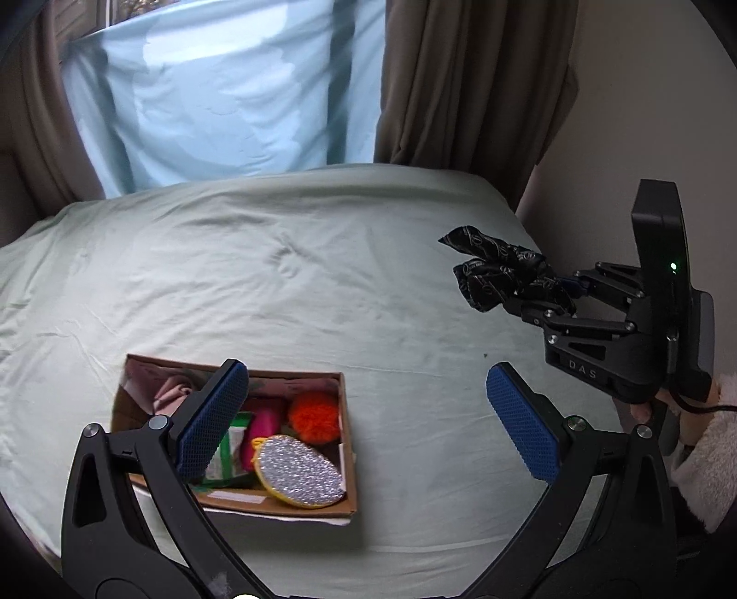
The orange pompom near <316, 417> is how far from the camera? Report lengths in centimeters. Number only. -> 31.3
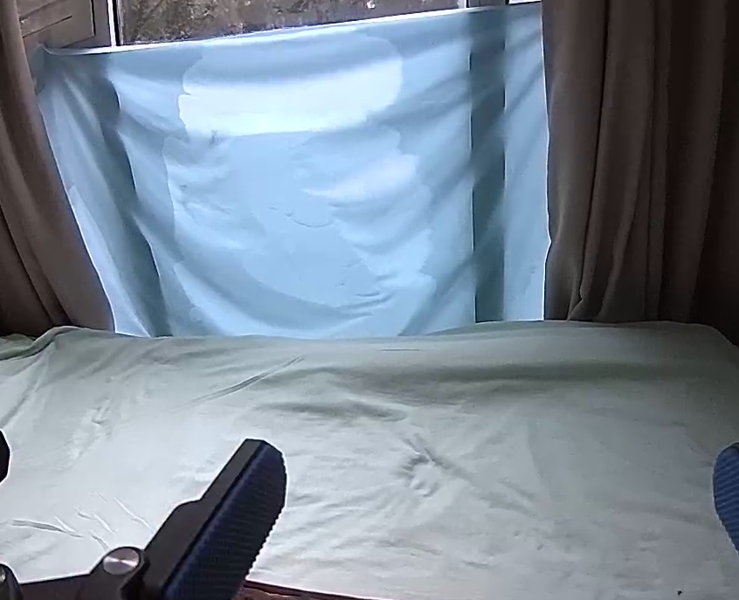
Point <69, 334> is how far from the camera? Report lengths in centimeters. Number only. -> 120.9
